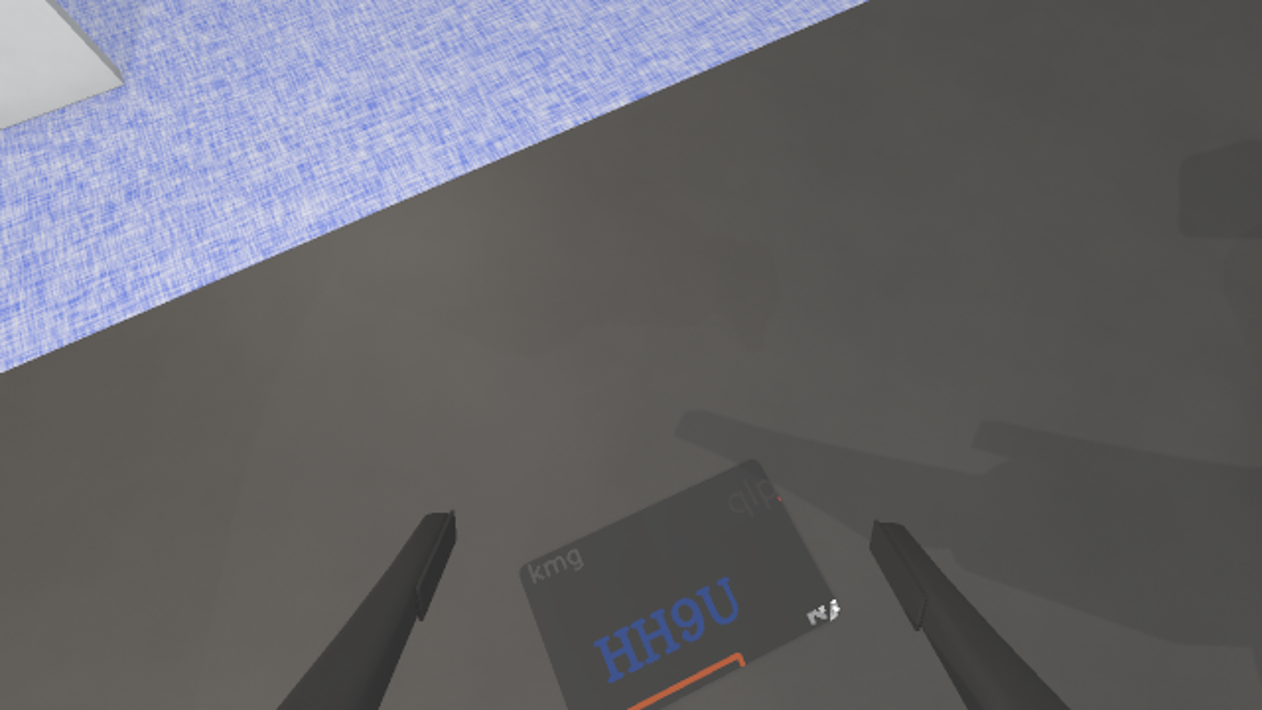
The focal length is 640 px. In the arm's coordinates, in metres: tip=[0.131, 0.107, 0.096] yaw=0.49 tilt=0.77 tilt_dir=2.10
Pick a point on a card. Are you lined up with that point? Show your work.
Card: at (675, 594)
Going straight down, the gripper lands at: (658, 562)
Offset right in the image ≈ 0.005 m
Offset up in the image ≈ -0.010 m
Image right, in the arm's axes = (cos(yaw), sin(yaw)) = (cos(0.49), sin(0.49)) = (0.882, 0.471)
Image up, in the arm's axes = (-sin(yaw), cos(yaw)) = (-0.471, 0.882)
Move = offset right × image right + offset up × image up = 0.005 × (0.882, 0.471) + (-0.010) × (-0.471, 0.882) = (0.009, -0.006) m
New position = tip + move = (0.131, 0.107) + (0.009, -0.006) = (0.140, 0.101) m
Distance to move = √(0.009² + (-0.006)²) = 0.011 m
Lined up (within 0.02 m)? 0.011 < 0.02, so yes
